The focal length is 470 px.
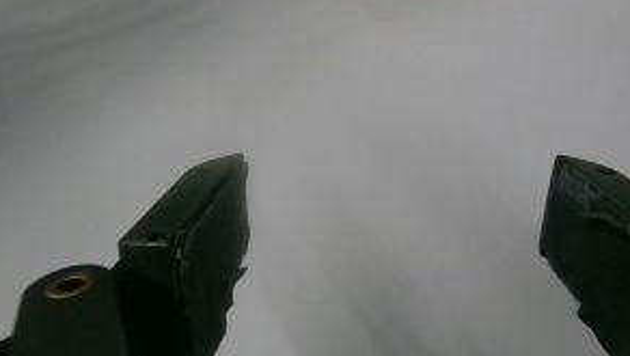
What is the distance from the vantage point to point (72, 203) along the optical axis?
242 millimetres

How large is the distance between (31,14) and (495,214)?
0.363 m

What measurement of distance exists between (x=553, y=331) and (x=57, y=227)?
0.730ft

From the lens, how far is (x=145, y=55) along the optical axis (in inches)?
11.91

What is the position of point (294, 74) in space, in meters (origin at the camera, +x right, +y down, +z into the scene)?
(-0.011, -0.058, 0.263)

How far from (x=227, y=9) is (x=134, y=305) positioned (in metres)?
0.277

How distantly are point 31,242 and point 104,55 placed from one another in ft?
0.445

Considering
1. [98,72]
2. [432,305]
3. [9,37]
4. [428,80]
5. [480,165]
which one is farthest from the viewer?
[9,37]

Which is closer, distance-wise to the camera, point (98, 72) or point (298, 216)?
point (298, 216)

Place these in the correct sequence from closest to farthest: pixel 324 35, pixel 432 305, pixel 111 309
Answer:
pixel 111 309, pixel 432 305, pixel 324 35

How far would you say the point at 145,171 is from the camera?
24.4 cm

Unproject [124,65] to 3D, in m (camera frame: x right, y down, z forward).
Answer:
(-0.119, -0.071, 0.301)

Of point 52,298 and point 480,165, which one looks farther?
point 480,165

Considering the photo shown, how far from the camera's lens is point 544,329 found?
0.525 feet

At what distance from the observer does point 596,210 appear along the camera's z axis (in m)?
0.080

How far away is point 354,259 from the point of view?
7.53 inches

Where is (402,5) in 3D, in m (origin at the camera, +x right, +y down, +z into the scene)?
(0.053, -0.105, 0.280)

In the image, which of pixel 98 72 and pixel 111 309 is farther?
pixel 98 72

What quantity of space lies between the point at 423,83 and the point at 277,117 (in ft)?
0.258

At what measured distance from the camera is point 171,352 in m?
0.074

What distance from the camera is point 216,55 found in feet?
0.944

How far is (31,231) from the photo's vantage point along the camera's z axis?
0.779ft

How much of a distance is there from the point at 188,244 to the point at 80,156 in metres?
0.217
